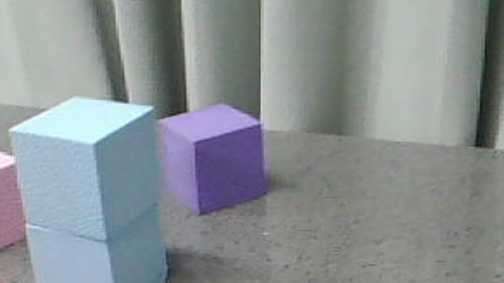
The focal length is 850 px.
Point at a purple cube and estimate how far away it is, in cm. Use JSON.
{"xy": [213, 150], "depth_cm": 62.7}
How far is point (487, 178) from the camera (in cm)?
66.2
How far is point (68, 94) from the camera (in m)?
0.88
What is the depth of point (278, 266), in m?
0.57
